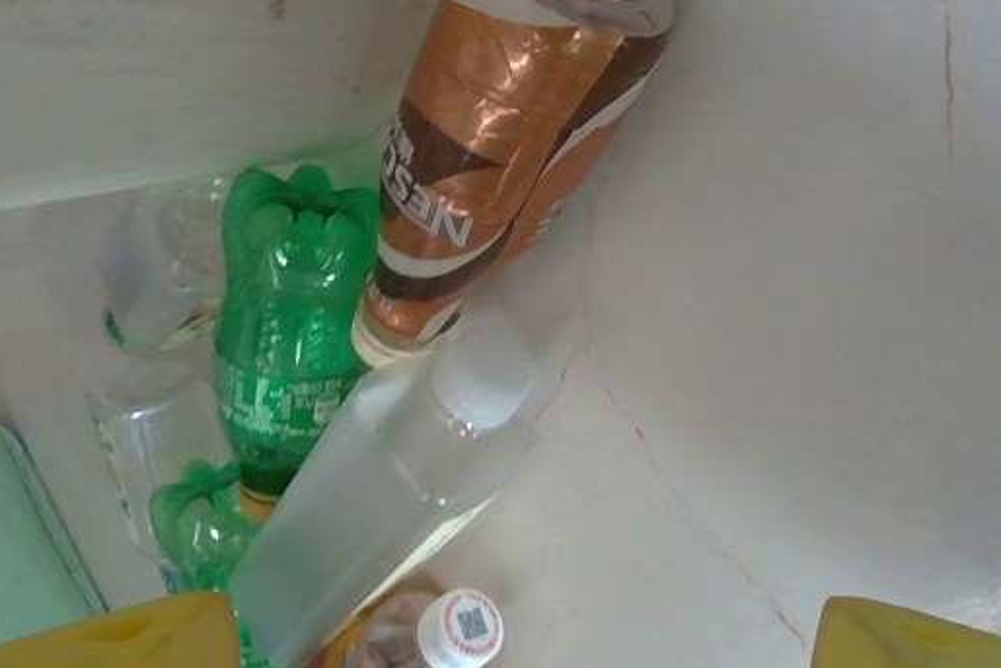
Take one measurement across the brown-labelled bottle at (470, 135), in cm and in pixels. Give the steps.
Physical span ≈ 5.2 cm
Opposite edges: (400, 101), (575, 187)
Span in pixels = sqrt((575 - 400)^2 + (187 - 101)^2) = 195 px
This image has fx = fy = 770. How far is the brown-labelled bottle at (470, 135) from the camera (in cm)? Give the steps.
Depth = focal length * physical span / span in pixels = 770 * 5.2 / 195 = 20.5 cm
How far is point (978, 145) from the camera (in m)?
0.174
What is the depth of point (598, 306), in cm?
25.3
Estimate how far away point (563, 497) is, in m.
0.285
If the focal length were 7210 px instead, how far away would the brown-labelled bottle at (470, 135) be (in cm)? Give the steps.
Depth = focal length * physical span / span in pixels = 7210 * 5.2 / 195 = 192.3 cm
